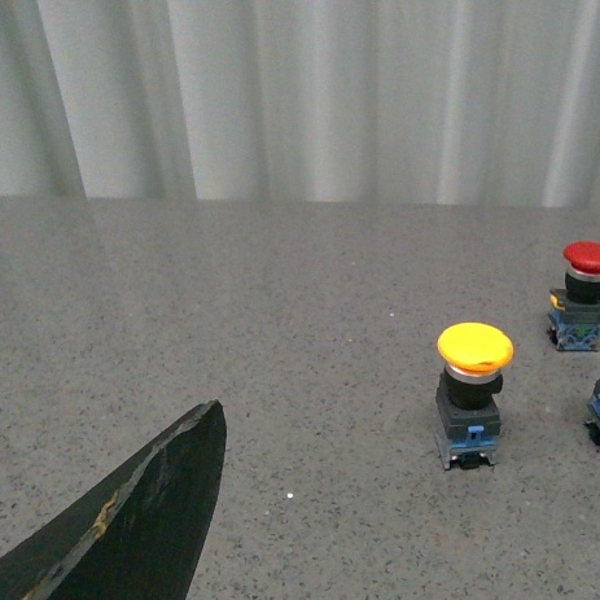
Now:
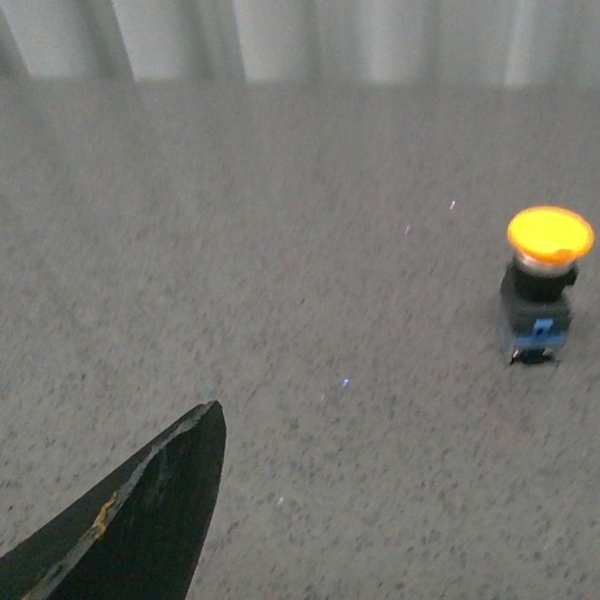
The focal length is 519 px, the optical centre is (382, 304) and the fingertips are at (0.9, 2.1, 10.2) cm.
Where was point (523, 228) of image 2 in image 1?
[450, 342]
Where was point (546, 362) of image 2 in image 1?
[481, 466]
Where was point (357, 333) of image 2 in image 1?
[301, 446]
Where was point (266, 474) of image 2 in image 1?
out of view
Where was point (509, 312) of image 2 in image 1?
[444, 420]
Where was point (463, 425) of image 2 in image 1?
[405, 534]
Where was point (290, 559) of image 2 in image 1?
out of view
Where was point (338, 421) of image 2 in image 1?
[283, 538]
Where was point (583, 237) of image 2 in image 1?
[504, 349]
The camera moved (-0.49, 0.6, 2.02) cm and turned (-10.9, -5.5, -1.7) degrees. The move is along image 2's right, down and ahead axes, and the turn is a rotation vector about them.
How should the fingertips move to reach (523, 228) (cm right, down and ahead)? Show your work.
In image 1: (450, 342)
Lens distortion: small
With the camera's turn undone = (450, 342) rotated by (10.9, 5.5, 1.7) degrees = (502, 245)
Parallax in x = 502 - 523 = -21 px
Pixels from centre = 502 - 382 = 120 px
Depth = (focal length * move right - pixels from centre * move ahead) / parallax = (519 * (-0.49) - 120 * 2.02) / (-21) = (-254.31 - 242.4) / (-21) = -496.71 / (-21) = 23.7 cm
Right of the camera = (x - centre x) * depth / focal length = (523 - 382) * 23.7 / 519 = 6.4 cm
Down from the camera = (y - centre y) * depth / focal length = (228 - 304) * 23.7 / 519 = -3.5 cm
Offset = (right, down, depth) - fingertips = (6.4, -3.5, 23.7) - (0.9, 2.1, 10.2) = (5.5, -5.6, 13.5) cm
If I closed now, would that point be between the fingertips? no
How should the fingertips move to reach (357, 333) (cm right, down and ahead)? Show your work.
In image 1: (301, 446)
Lens distortion: small
With the camera's turn undone = (301, 446) rotated by (10.9, 5.5, 1.7) degrees = (351, 341)
Parallax in y = 341 - 333 = 8 px, too small to triangulate
Depth ~ 29.1 cm
Right of the camera = (x - centre x) * depth / focal length = (357 - 382) * 29.1 / 519 = -1.4 cm
Down from the camera = (y - centre y) * depth / focal length = (333 - 304) * 29.1 / 519 = 1.6 cm
Offset = (right, down, depth) - fingertips = (-1.4, 1.6, 29.1) - (0.9, 2.1, 10.2) = (-2.3, -0.5, 18.9) cm
If I closed now, would that point be between the fingertips? no
